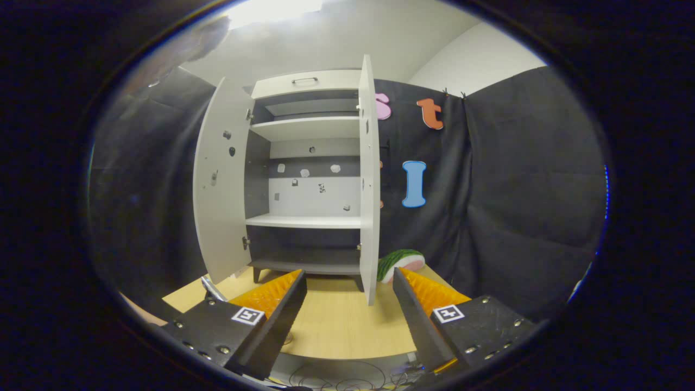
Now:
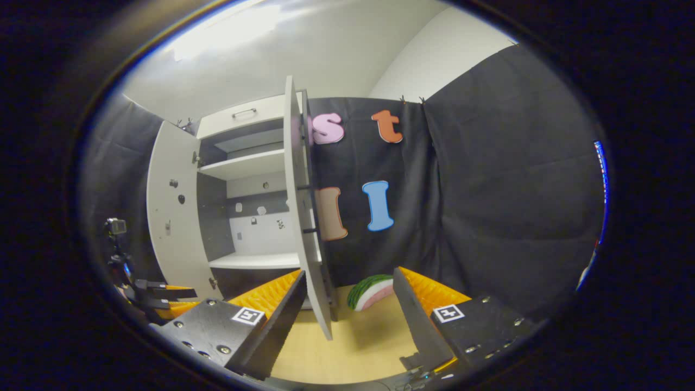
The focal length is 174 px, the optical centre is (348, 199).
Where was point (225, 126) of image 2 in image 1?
[282, 90]
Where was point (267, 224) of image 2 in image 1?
[308, 187]
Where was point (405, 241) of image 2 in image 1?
[433, 222]
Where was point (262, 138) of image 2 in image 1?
[314, 106]
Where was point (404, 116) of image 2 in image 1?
[446, 107]
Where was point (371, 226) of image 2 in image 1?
[405, 202]
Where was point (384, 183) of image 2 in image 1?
[423, 164]
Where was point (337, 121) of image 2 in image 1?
[385, 101]
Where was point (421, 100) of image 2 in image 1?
[462, 95]
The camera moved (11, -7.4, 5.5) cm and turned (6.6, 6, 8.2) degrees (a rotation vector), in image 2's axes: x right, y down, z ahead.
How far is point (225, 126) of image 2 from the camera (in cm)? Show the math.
Same point in image 1: (282, 90)
Lens distortion: too large to triangulate
Depth by eye ≈ 53.7 cm
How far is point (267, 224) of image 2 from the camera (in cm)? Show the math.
Same point in image 1: (308, 187)
Lens distortion: too large to triangulate
Depth by eye ≈ 79.5 cm
